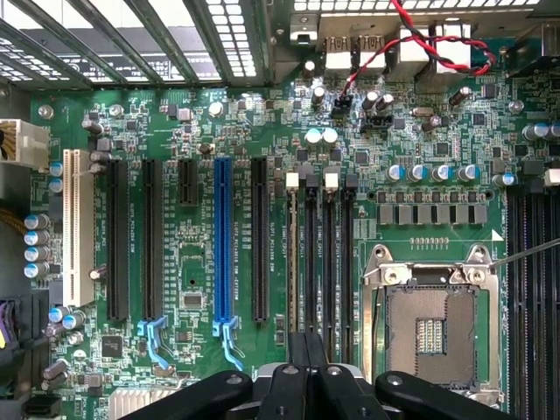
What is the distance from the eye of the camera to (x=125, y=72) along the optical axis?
0.198 metres

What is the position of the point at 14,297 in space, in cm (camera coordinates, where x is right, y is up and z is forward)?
(-14.2, -4.5, 18.3)

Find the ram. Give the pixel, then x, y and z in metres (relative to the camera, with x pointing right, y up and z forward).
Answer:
(291, 262), at (0.007, -0.027, 0.196)

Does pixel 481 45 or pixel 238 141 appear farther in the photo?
pixel 238 141

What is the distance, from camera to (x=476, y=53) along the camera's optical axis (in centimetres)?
18.6

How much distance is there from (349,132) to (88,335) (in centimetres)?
19.3

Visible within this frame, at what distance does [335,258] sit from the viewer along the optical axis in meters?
0.196

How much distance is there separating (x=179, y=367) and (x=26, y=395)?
3.53 inches

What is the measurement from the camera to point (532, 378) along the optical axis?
191 mm

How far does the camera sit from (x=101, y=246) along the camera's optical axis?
0.200 m

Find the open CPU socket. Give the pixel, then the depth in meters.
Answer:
(433,329), 0.194 meters

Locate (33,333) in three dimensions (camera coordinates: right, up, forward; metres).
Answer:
(-0.136, -0.066, 0.188)

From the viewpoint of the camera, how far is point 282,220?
198 mm

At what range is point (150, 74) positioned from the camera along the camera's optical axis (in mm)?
185

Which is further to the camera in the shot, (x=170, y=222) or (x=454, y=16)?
(x=170, y=222)

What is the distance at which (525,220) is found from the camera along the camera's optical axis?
193 millimetres

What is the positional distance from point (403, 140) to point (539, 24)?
83mm

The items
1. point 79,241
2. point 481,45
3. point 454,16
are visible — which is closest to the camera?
point 481,45

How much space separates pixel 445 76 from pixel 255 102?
102 mm
